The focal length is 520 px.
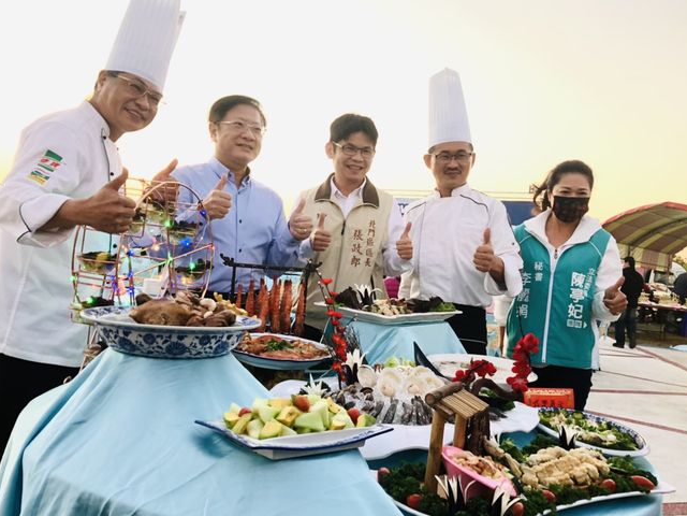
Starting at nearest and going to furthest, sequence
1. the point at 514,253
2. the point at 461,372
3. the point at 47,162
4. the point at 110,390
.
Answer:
the point at 110,390
the point at 47,162
the point at 461,372
the point at 514,253

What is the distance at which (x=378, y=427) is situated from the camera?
3.85 feet

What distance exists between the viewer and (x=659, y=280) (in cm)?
2127

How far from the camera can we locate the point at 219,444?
40.7 inches

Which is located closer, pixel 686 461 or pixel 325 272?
pixel 325 272

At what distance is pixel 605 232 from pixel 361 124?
5.17 feet

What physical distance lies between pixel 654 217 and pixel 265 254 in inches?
649

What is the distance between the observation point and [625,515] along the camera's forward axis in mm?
1361

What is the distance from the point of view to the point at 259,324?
4.18ft

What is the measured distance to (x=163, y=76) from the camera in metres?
1.84

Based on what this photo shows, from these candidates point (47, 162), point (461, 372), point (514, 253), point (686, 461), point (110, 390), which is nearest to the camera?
point (110, 390)

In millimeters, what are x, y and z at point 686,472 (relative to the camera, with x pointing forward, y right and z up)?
(4225, 2726, -1703)

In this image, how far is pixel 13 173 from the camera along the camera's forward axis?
1.56 m

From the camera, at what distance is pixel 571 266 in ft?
9.60

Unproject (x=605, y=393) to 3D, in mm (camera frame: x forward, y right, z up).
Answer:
(6829, 3382, -1751)

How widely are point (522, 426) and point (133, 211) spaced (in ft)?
4.57

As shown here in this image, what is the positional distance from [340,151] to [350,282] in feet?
2.65

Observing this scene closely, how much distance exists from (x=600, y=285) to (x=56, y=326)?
8.85 ft

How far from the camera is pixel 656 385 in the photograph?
7.74 meters

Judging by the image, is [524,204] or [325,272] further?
[524,204]

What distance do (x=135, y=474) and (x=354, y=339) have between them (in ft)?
4.58

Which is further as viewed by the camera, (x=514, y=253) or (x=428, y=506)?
(x=514, y=253)

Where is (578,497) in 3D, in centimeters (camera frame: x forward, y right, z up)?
(136, 60, -62)
